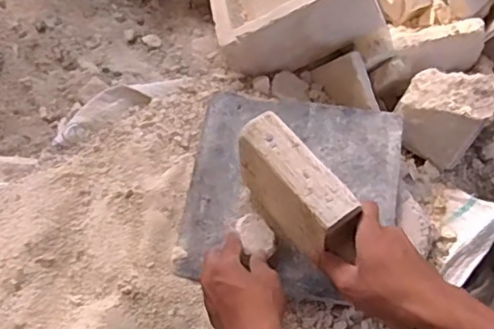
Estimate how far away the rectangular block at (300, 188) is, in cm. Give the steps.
Edge pixels: (238, 138), (354, 256)
Actual size ≈ 17.2 cm
Size in the image = √((354 - 238)² + (256 - 138)²) = 165 px
Focal length ≈ 580 px
Distance = focal length × actual size / size in the image = 580 × 17.2 / 165 = 60.5 cm
